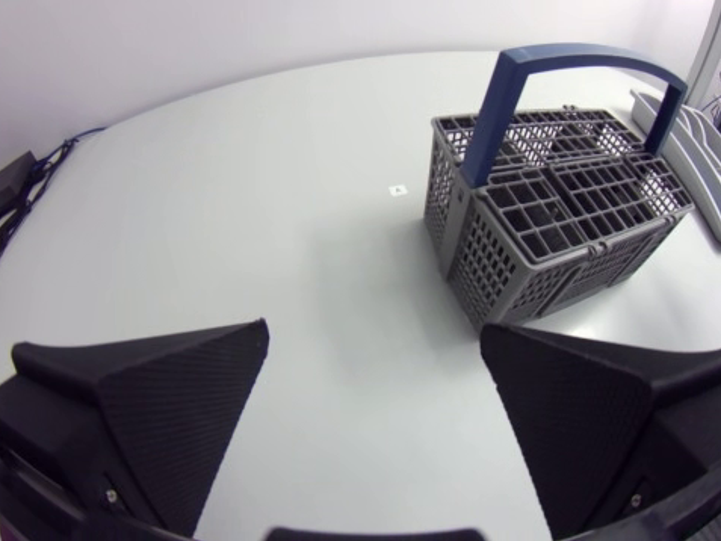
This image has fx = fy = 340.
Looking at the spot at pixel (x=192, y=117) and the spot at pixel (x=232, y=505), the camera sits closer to the spot at pixel (x=232, y=505).
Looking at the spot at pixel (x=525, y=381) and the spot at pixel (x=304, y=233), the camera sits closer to the spot at pixel (x=525, y=381).
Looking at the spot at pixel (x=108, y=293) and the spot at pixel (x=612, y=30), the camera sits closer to the spot at pixel (x=108, y=293).
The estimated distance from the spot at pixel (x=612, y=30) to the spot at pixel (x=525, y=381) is 1.078 meters.
